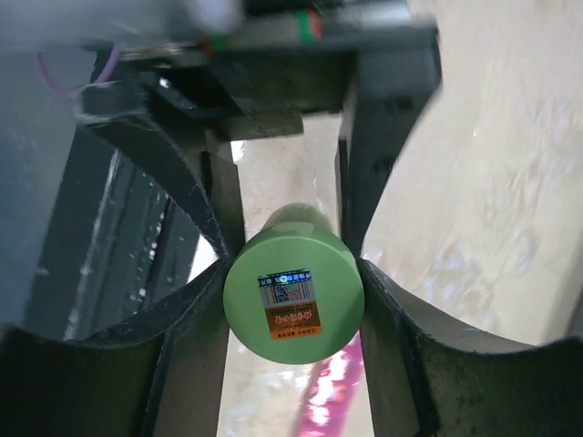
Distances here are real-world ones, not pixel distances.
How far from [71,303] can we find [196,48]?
0.358 metres

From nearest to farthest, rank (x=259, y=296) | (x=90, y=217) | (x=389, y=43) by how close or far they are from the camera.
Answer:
(x=389, y=43), (x=259, y=296), (x=90, y=217)

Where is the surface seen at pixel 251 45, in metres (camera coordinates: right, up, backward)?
(-0.012, 0.045, -0.090)

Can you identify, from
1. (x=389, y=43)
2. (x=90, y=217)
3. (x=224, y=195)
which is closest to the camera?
(x=389, y=43)

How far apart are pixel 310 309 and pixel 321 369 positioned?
27.5 centimetres

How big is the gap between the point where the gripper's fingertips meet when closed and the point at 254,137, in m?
0.071

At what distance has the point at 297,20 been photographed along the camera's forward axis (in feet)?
0.298

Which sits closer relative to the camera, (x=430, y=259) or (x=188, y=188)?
(x=188, y=188)

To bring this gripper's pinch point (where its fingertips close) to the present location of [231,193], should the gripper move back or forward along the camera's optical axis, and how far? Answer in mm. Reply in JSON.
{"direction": "forward", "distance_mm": 20}

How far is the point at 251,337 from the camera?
5.00 inches

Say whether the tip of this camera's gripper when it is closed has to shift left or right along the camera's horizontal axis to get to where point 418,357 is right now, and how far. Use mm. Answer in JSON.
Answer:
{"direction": "right", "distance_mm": 27}

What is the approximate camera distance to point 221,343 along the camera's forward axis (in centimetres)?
11.9

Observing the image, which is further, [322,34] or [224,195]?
[224,195]

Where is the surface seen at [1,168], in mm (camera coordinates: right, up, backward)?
(-306, 57, -364)

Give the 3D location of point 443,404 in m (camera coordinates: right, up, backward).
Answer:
(0.026, -0.033, -0.064)

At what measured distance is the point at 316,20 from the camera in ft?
0.297

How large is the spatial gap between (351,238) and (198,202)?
0.065 meters

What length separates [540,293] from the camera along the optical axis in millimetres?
381

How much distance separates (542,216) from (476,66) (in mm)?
178

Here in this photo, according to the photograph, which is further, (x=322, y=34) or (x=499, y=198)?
(x=499, y=198)

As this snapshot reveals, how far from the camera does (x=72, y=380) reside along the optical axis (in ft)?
0.151

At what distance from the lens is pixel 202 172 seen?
133 mm

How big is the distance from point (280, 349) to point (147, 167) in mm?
78

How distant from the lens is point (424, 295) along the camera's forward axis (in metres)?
0.378

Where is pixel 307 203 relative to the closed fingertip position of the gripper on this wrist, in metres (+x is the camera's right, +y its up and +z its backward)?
(0.011, 0.040, -0.229)

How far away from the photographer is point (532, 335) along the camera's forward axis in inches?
14.90

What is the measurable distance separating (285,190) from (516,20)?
1.052ft
